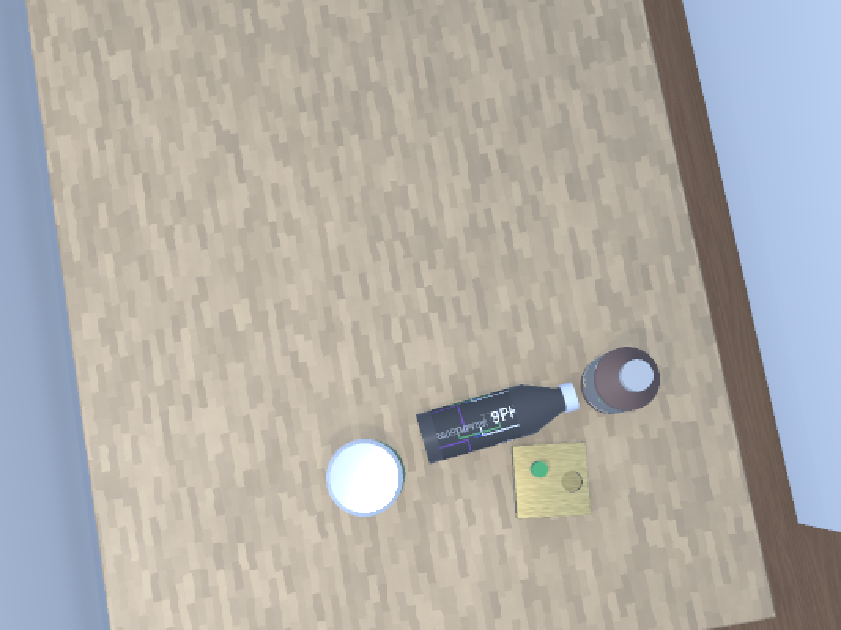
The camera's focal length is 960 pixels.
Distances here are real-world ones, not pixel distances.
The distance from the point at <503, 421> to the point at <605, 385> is 11.4 centimeters.
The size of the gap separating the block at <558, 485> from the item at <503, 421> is 0.7 centimeters.
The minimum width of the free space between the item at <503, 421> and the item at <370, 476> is 2.7 centimeters.
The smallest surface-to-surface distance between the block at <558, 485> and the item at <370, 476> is 11.5 centimeters.
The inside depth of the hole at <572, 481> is 1.0 centimeters.
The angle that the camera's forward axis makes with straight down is 8°.
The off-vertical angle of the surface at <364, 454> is 90°.
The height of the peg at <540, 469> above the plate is 2.4 centimeters.
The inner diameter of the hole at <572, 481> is 2.2 centimeters.
